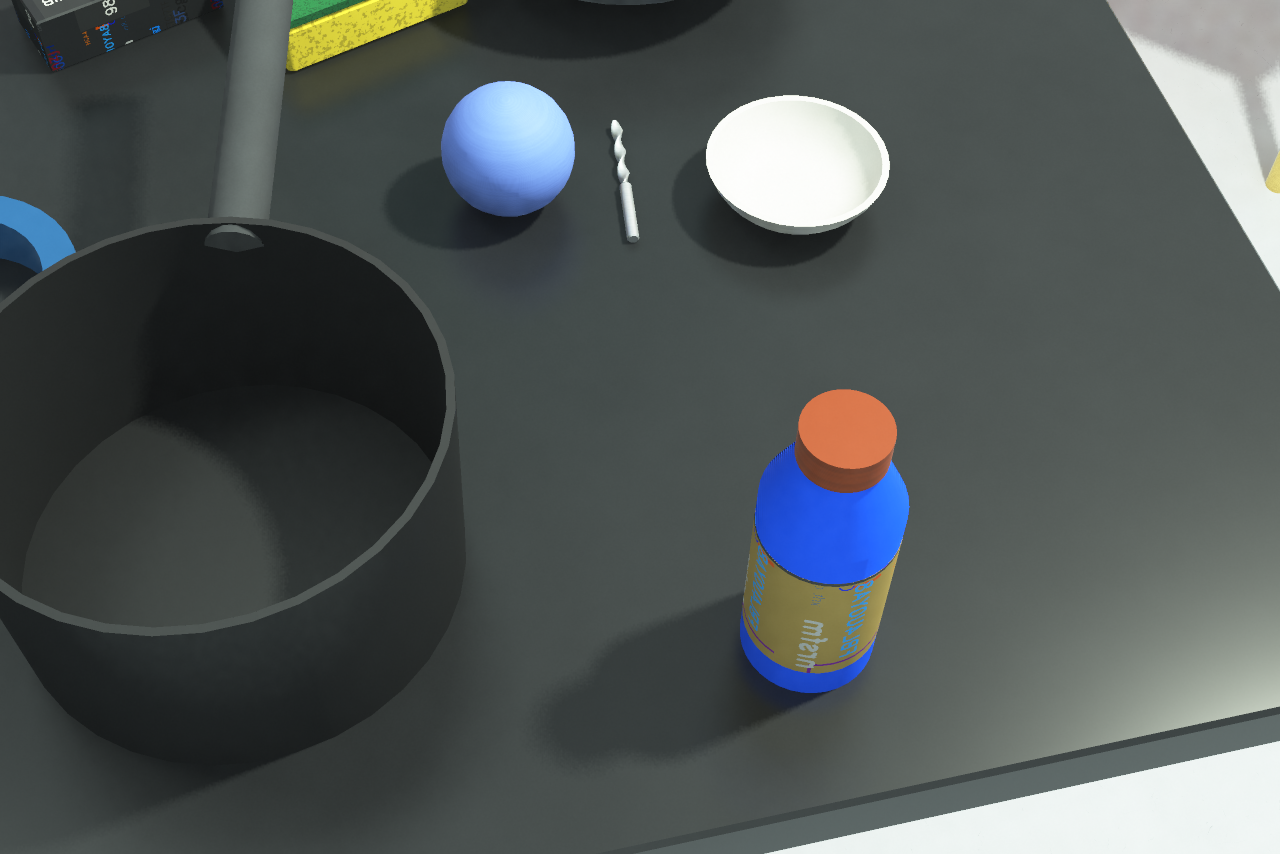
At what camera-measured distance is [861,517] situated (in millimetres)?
524

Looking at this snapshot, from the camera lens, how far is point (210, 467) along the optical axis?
65.0cm

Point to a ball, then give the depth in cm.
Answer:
(507, 148), 69.2 cm

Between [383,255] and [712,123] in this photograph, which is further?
[712,123]

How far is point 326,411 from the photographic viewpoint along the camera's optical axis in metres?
0.666

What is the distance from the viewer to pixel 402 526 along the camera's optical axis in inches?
20.77

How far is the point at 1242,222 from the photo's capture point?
201.7cm

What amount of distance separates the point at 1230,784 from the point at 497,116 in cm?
118.0

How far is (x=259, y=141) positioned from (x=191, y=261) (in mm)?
51

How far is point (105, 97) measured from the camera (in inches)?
30.48

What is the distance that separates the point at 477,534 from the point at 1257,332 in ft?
1.099

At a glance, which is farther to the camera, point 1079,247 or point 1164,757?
point 1079,247

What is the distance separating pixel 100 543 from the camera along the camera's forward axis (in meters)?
0.628

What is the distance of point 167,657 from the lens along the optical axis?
1.689 ft

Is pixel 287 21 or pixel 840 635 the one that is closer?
pixel 840 635

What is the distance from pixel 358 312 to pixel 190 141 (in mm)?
190

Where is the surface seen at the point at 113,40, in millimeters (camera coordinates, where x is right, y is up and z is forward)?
(-245, 180, 789)

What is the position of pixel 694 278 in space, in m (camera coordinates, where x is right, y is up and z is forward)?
(0.023, 0.063, 0.716)
